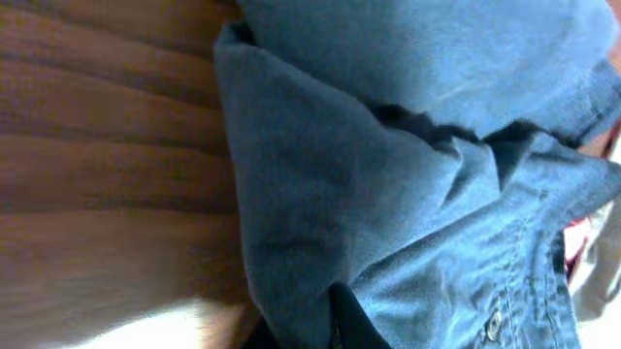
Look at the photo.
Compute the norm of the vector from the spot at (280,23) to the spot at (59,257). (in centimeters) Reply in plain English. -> That's roughly 7.2 centimeters.
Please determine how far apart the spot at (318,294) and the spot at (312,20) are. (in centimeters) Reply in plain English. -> About 7.2 centimeters, straight-line.
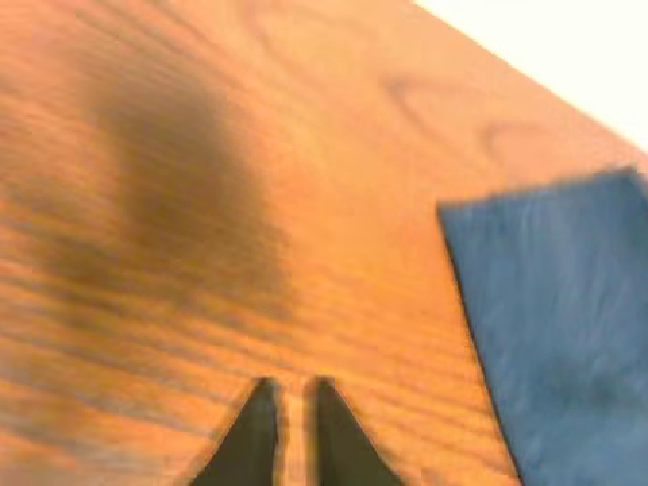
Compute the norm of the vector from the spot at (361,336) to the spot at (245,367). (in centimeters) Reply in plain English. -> That's roughly 6.9 centimeters.
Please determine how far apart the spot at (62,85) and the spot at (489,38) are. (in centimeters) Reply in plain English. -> About 32.7 centimeters, straight-line.
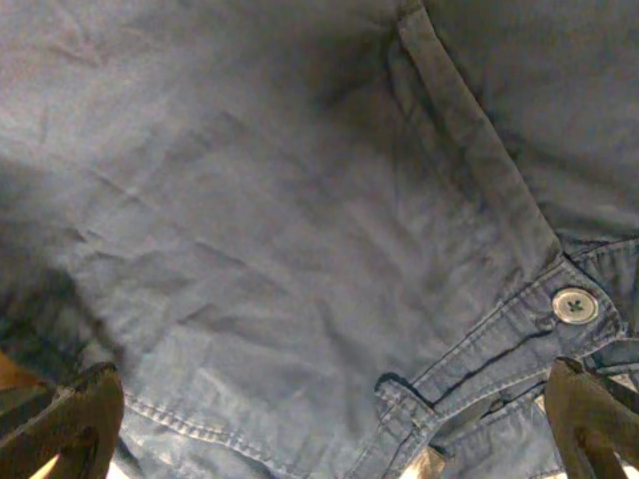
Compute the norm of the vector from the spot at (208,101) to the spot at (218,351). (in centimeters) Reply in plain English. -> That's roughly 13.1 centimeters.
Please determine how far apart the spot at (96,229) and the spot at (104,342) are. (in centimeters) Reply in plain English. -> About 6.1 centimeters, straight-line.
